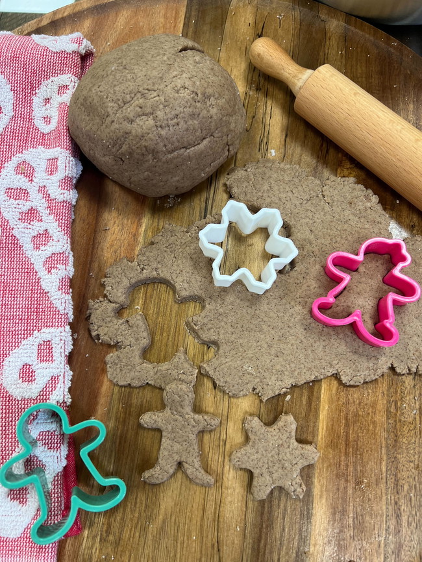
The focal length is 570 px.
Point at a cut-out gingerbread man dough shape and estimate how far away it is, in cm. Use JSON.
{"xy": [178, 435], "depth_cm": 39.8}
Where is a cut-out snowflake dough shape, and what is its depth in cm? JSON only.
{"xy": [274, 456], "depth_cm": 39.8}
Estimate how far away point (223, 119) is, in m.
0.400
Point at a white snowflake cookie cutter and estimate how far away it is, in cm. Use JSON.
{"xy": [248, 228], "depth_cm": 42.6}
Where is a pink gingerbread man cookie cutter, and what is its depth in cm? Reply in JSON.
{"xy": [382, 303], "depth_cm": 41.6}
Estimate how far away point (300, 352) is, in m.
0.414
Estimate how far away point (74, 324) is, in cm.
41.9
